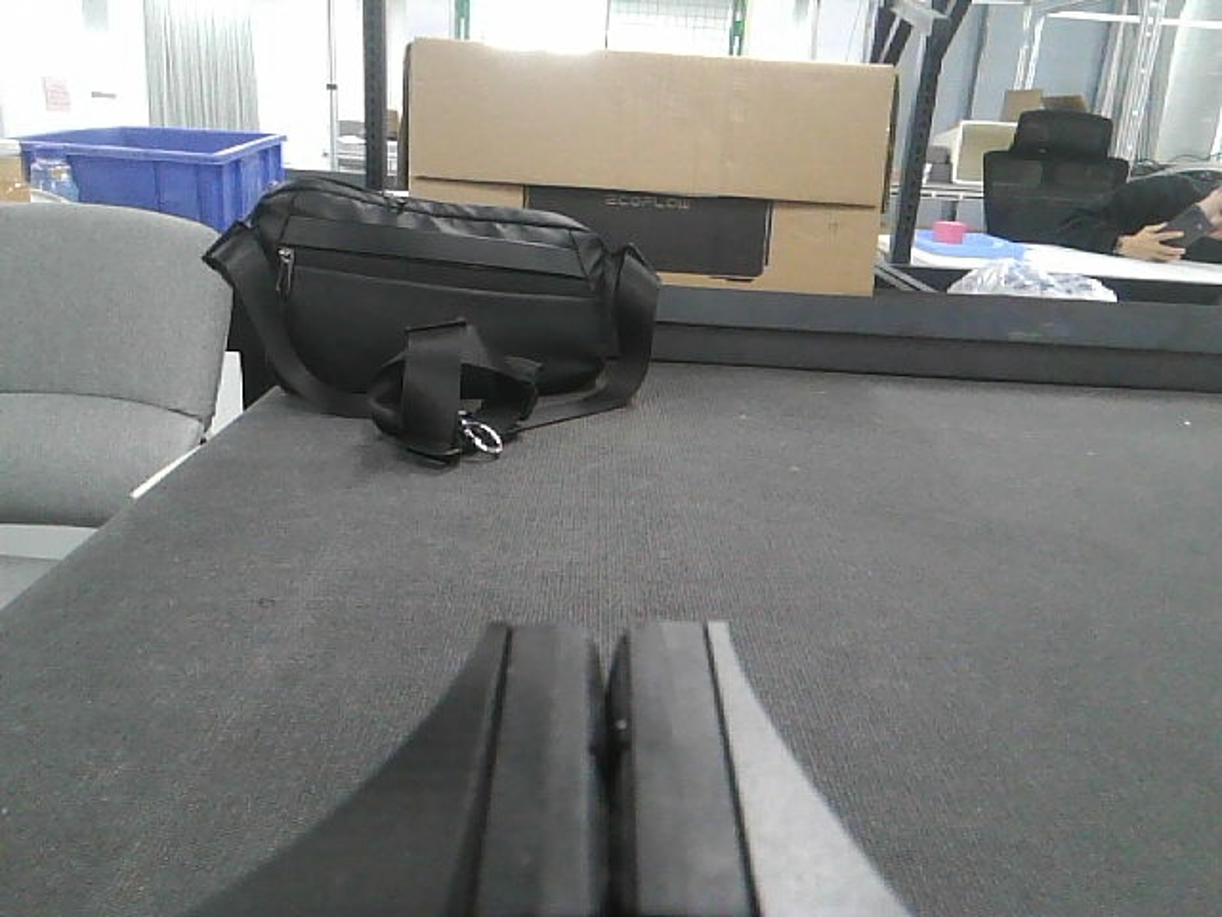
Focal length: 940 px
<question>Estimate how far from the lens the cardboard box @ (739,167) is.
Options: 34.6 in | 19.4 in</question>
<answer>34.6 in</answer>
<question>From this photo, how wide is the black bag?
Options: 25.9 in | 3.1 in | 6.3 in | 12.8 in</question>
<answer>12.8 in</answer>
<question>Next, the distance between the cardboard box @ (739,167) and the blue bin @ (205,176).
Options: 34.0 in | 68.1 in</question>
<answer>34.0 in</answer>
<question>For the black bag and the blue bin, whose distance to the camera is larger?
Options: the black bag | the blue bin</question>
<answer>the blue bin</answer>
